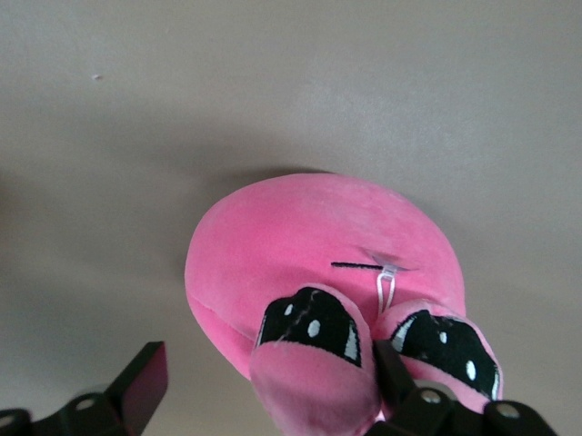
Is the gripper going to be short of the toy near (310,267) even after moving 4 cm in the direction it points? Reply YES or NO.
NO
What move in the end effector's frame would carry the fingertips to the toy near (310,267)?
right by 20 mm; up by 31 mm; forward by 30 mm
